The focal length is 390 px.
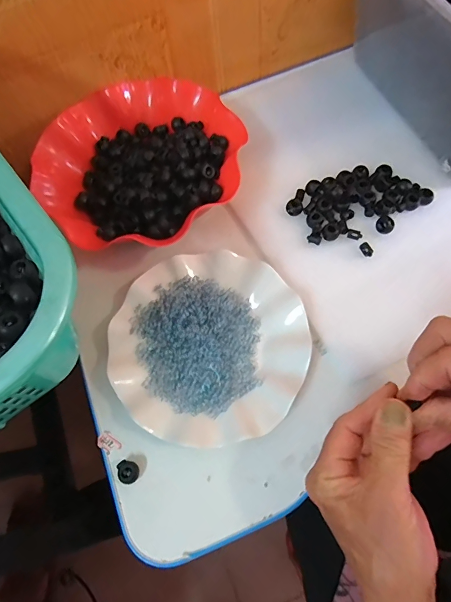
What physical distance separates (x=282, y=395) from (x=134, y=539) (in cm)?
16.9

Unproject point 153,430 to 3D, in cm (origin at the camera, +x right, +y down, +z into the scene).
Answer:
(-6.2, 11.0, 33.0)

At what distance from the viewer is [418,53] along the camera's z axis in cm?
39.1

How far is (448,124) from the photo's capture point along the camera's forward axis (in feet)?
1.301

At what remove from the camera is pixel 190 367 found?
0.362 meters

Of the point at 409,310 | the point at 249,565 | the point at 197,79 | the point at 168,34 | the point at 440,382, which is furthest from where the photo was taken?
the point at 249,565

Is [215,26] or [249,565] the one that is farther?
[249,565]

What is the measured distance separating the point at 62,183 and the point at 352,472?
1.332 feet

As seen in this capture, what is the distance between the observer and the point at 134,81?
46.4 centimetres

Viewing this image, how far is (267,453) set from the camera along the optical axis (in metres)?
0.331

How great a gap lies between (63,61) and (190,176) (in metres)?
0.195

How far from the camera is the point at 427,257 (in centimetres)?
38.9

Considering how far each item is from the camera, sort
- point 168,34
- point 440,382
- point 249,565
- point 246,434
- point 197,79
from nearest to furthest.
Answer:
point 440,382, point 246,434, point 168,34, point 197,79, point 249,565

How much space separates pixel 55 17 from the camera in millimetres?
386

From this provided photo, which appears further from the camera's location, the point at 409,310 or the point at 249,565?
the point at 249,565

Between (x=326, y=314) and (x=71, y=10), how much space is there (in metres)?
0.394

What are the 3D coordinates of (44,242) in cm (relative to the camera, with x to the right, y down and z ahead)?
(-9.4, -3.0, 20.2)

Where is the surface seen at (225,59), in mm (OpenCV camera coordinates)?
(0, -310, 498)

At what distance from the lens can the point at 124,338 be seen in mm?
373

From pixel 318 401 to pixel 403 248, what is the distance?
6.99 inches

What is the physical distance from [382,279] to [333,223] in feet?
0.255

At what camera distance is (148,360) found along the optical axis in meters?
0.366

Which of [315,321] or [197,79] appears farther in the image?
[197,79]
